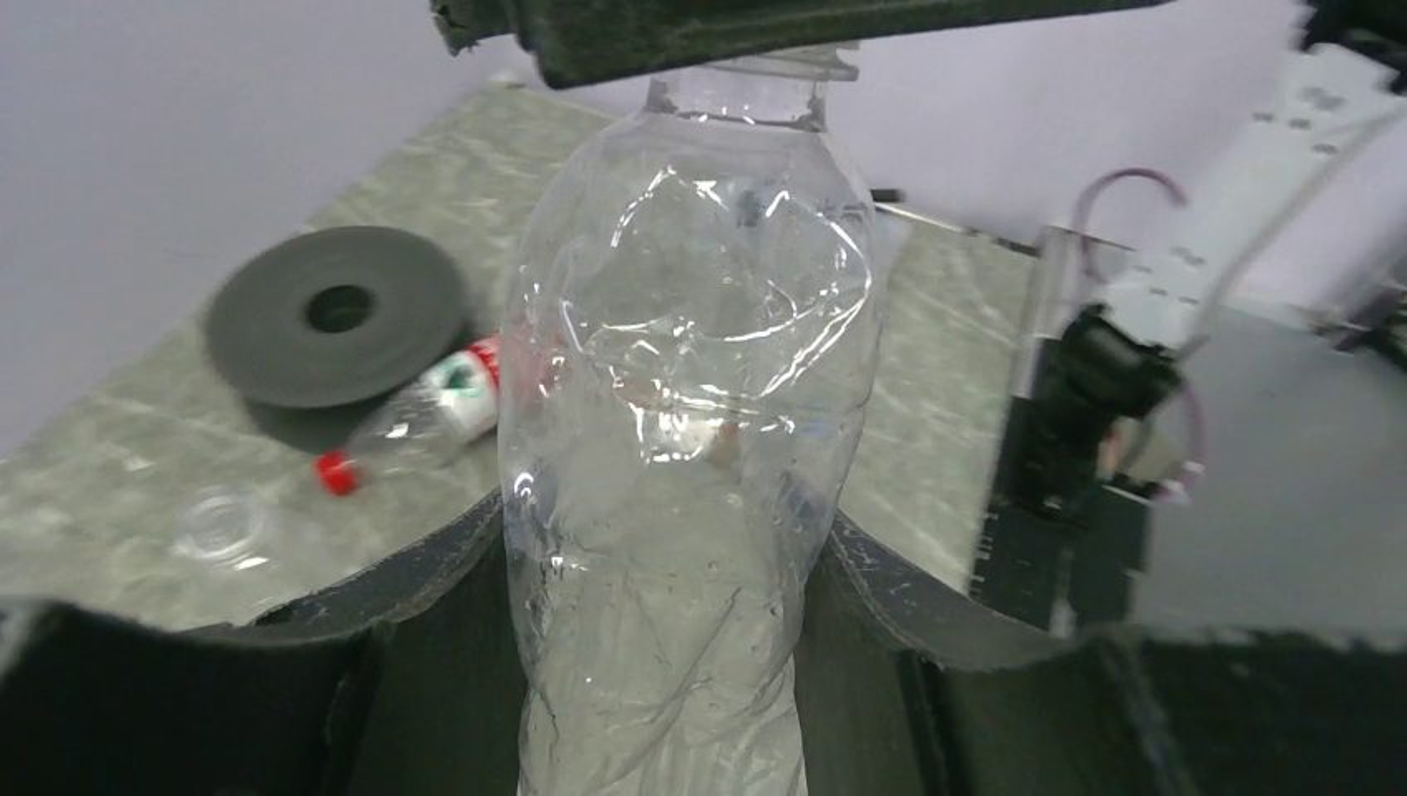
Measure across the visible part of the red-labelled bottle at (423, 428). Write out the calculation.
Actual size ≈ 6.7 cm
Endpoints: (396, 393), (449, 461)
Apparent size = sqrt((449 - 396)^2 + (461 - 393)^2) = 86 px
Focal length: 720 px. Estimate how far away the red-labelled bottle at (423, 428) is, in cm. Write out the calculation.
Distance = focal length * actual size / apparent size = 720 * 6.7 / 86 = 56.1 cm
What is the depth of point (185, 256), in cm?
62.3
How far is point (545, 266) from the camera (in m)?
0.10
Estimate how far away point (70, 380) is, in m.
0.57
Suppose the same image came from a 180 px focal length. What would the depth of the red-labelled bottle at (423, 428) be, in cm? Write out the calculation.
Distance = focal length * actual size / apparent size = 180 * 6.7 / 86 = 14.0 cm
